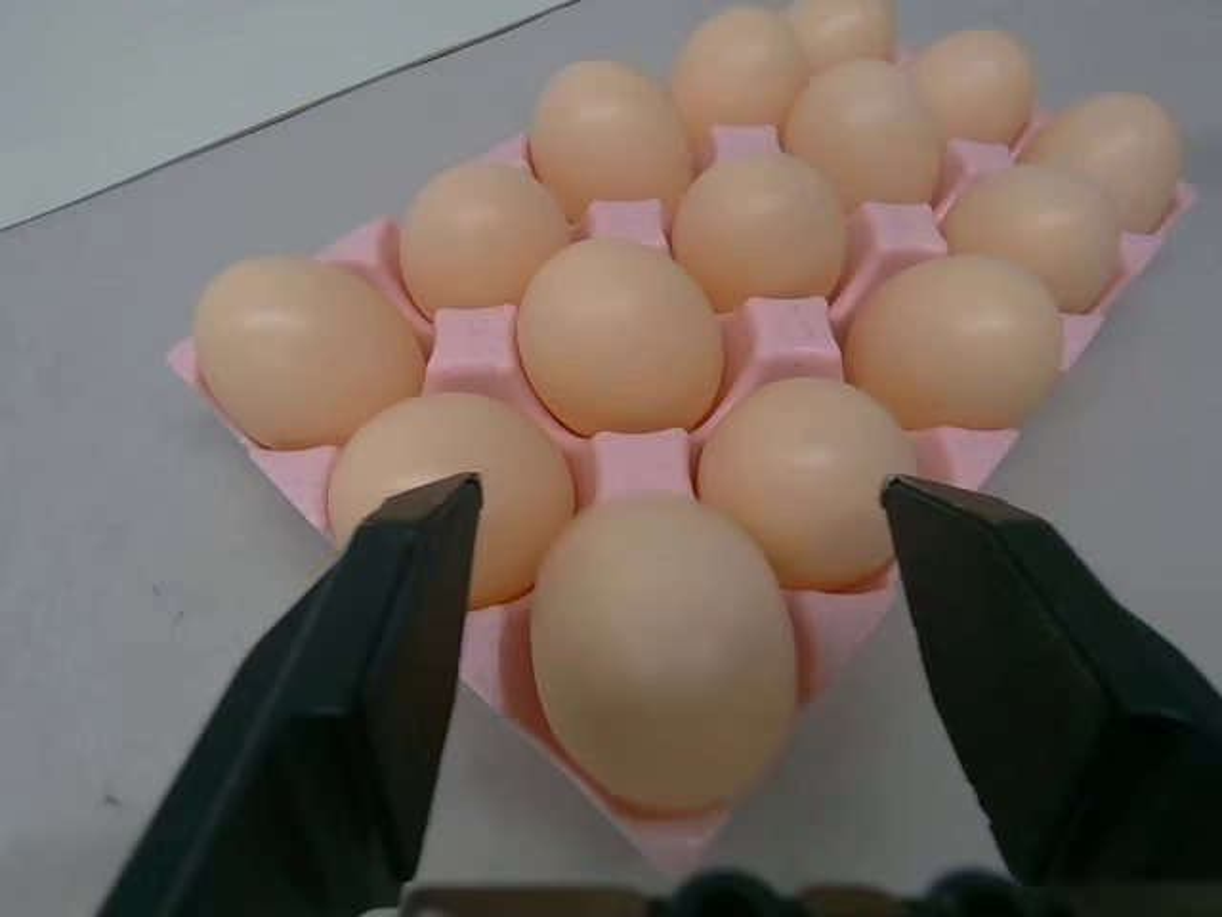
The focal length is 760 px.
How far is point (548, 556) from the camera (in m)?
0.113
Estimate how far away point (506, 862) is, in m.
0.120
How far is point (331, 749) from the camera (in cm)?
6.2
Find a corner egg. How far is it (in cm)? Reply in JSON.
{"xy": [663, 650], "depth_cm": 9.6}
